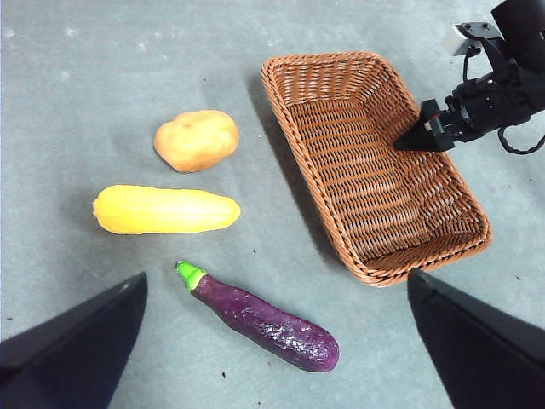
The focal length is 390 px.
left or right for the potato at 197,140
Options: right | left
left
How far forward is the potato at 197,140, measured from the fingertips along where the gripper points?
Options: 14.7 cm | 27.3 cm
27.3 cm
